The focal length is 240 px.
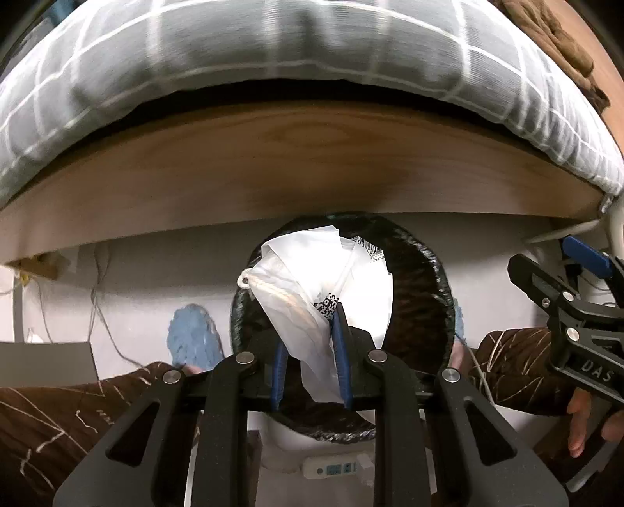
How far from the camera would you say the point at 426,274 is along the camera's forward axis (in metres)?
0.29

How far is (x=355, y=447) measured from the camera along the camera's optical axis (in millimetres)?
432

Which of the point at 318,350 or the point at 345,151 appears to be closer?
the point at 318,350

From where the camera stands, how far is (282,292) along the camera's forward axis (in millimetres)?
105

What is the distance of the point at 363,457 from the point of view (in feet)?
1.33

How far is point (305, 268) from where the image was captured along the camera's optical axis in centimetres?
11.9

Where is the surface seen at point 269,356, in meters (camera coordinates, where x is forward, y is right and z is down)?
(0.081, -0.015, 0.036)

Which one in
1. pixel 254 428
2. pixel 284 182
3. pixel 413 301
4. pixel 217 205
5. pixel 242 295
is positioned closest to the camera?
pixel 284 182

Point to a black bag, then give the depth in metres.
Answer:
(421, 296), 0.313 metres

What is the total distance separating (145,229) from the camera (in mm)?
254

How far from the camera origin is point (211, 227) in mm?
525

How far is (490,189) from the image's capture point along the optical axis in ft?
0.78

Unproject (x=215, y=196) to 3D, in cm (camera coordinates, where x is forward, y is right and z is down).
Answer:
(21.1, -8.9, -5.7)

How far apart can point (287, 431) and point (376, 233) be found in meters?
0.47

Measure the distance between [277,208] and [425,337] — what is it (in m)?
0.27

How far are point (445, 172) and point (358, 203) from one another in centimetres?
10.4

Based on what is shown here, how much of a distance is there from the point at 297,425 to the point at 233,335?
0.420 feet

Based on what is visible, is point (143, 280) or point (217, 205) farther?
point (143, 280)
